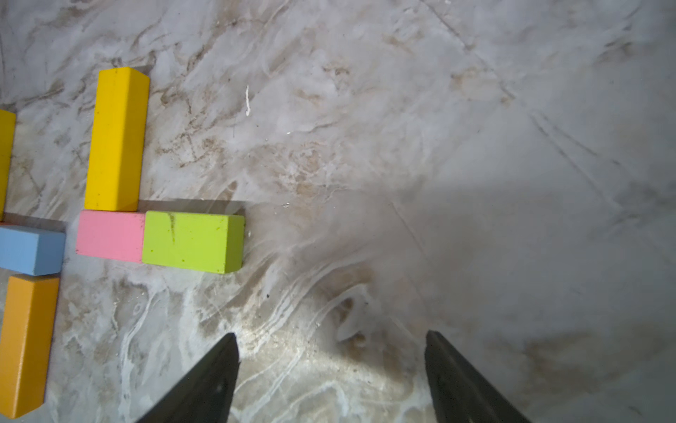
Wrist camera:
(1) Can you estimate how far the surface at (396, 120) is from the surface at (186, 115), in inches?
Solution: 5 in
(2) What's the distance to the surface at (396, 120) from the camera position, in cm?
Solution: 12 cm
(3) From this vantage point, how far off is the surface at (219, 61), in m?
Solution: 0.15 m
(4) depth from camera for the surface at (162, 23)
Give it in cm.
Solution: 17 cm
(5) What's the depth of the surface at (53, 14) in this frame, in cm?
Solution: 21 cm
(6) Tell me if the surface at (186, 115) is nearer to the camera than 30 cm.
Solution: yes
